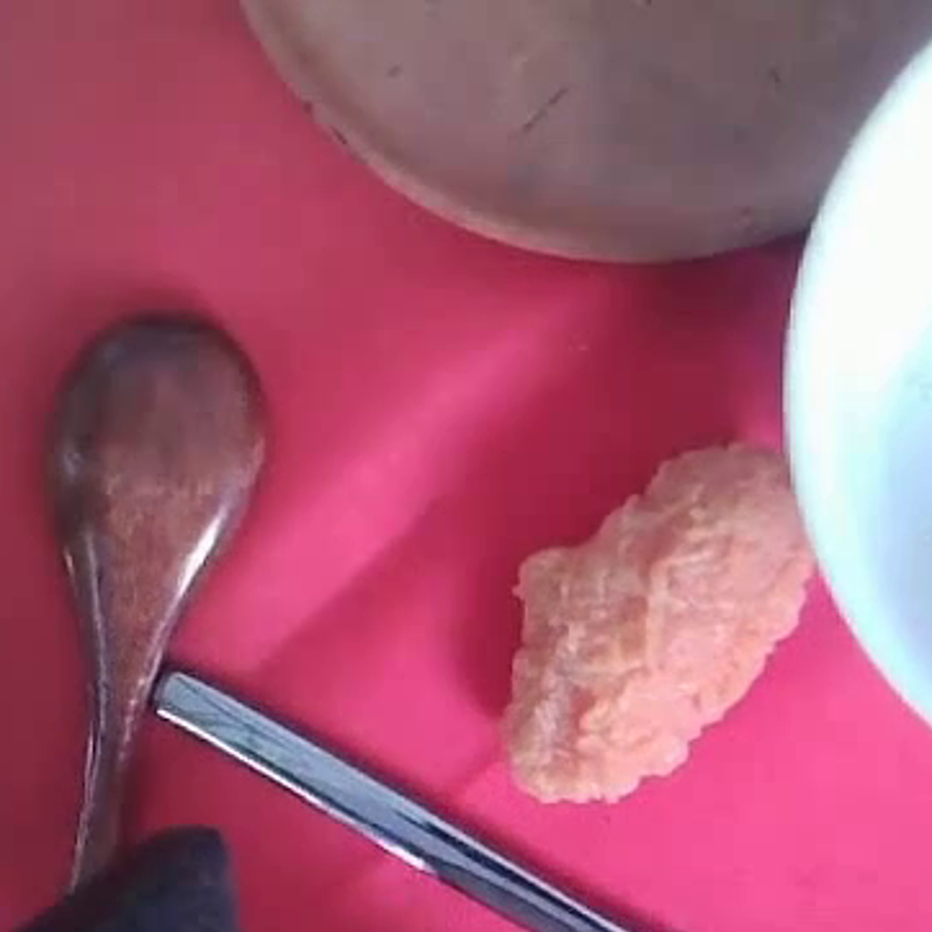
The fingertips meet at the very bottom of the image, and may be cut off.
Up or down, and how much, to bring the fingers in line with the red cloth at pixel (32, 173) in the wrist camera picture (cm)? up: 5.9
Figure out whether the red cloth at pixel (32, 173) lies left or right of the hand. left
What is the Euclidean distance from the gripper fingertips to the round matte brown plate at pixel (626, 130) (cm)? 14.8
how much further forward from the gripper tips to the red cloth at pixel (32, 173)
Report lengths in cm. 14.9
